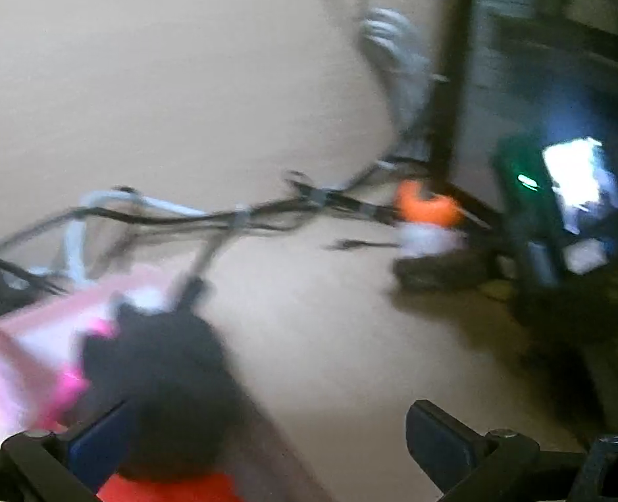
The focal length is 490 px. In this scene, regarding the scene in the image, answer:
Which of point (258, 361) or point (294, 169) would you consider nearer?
point (258, 361)

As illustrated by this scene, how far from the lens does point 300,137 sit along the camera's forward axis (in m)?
0.46

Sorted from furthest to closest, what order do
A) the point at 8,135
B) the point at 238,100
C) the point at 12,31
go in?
the point at 238,100 → the point at 8,135 → the point at 12,31

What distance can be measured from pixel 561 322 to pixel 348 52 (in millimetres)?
313

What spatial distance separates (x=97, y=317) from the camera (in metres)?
0.28

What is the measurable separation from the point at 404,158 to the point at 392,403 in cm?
28.2

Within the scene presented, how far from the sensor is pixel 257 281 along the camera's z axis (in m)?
0.39

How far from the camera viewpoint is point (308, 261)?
416 mm

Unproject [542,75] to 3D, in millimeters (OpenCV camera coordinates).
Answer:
(195, -147, 359)

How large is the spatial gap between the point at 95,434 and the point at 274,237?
34.7 centimetres

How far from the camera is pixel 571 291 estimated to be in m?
0.22

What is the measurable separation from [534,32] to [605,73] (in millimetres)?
71

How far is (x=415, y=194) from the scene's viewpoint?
17.23 inches

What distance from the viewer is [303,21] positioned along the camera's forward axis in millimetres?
397

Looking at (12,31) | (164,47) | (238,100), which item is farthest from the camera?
(238,100)

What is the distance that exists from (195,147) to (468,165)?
0.813 ft

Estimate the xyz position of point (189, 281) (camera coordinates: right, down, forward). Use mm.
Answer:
(-95, 24, 384)

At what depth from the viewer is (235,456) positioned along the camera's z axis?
0.675 feet

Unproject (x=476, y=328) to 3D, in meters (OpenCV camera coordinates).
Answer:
(0.128, 0.057, 0.357)

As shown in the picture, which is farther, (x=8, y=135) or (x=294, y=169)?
(x=294, y=169)

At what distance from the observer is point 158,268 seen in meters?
0.40

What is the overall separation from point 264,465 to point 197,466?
0.098ft

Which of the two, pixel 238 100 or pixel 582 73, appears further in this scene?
pixel 238 100
